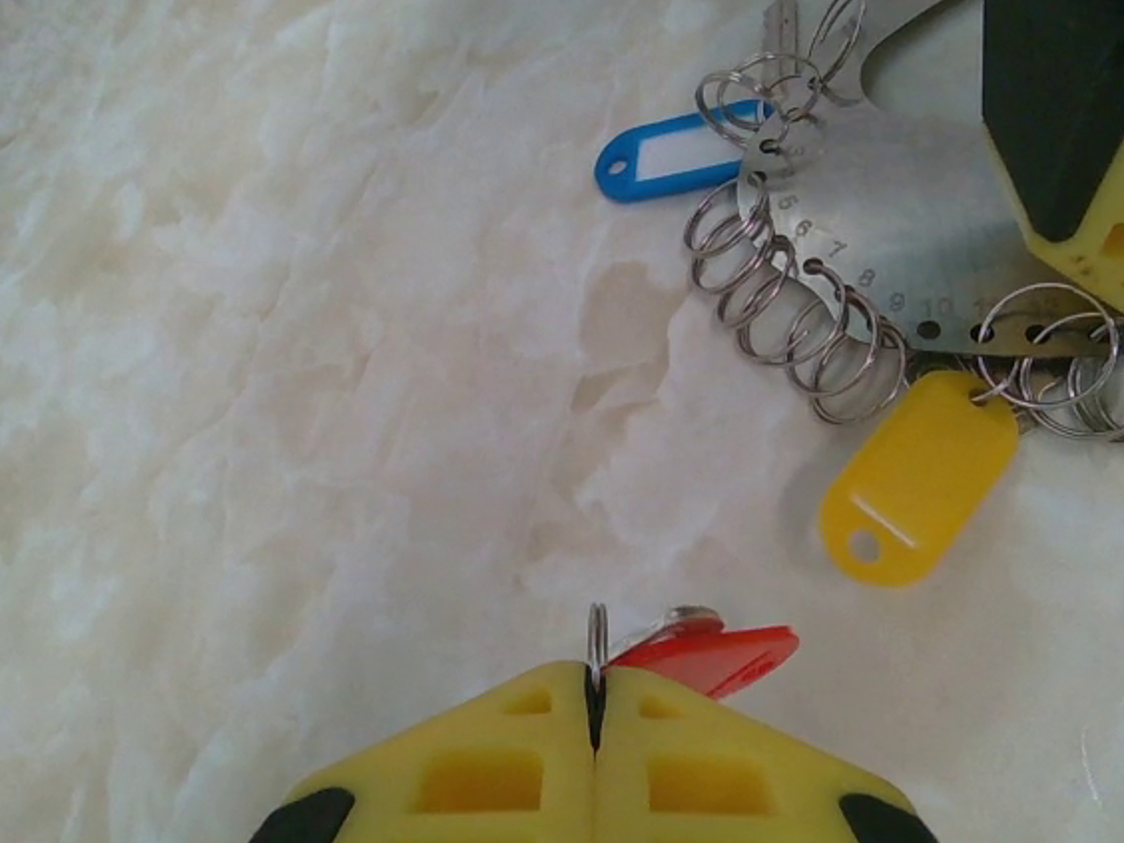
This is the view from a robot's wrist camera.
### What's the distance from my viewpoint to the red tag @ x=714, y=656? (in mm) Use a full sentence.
The range from the camera to the red tag @ x=714, y=656 is 123 millimetres.

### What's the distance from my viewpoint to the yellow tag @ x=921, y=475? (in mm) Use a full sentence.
The range from the camera to the yellow tag @ x=921, y=475 is 142 millimetres.

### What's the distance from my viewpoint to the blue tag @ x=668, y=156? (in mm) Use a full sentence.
The range from the camera to the blue tag @ x=668, y=156 is 196 millimetres.

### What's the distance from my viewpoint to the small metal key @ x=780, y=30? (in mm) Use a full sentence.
The range from the camera to the small metal key @ x=780, y=30 is 198 millimetres.

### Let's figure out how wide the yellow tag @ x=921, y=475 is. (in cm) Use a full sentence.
Side to side, the width of the yellow tag @ x=921, y=475 is about 2.2 centimetres.

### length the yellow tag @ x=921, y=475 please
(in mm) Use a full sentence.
The actual length of the yellow tag @ x=921, y=475 is close to 41 millimetres.

